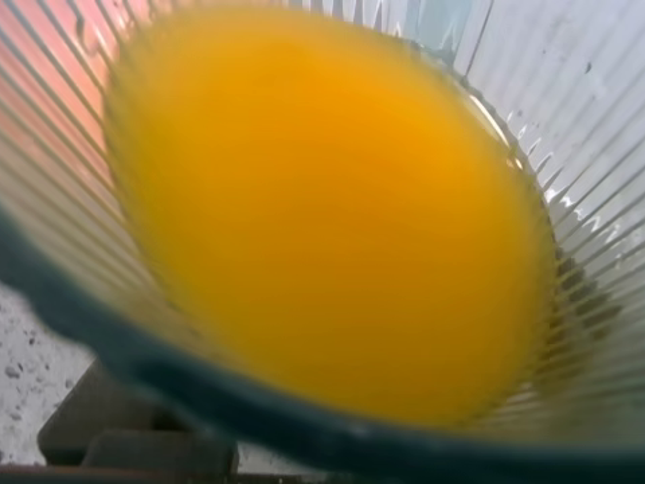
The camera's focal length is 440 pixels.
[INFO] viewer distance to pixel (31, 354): 174 mm
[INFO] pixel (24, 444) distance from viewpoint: 164 mm
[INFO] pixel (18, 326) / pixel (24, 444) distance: 45 mm
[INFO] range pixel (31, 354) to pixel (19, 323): 14 mm
